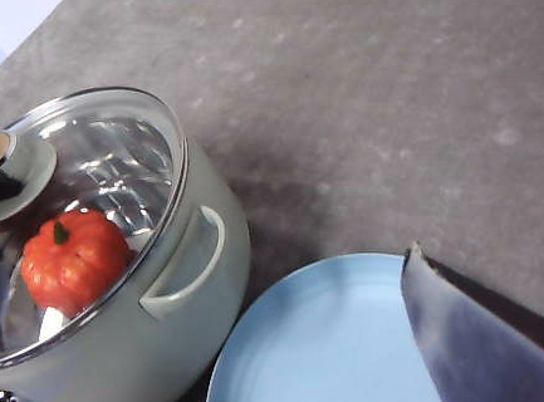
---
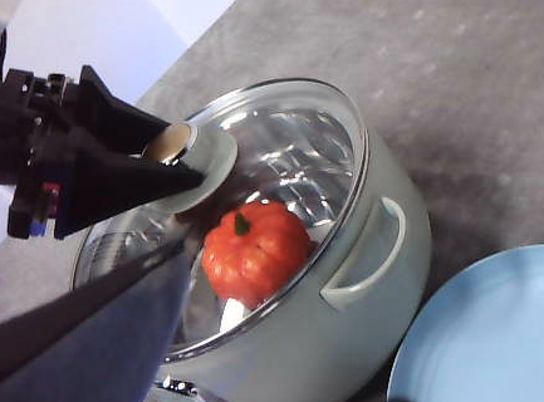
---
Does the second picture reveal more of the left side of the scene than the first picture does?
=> Yes.
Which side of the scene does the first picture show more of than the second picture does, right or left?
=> Right.
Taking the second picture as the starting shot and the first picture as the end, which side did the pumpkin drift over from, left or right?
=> Right.
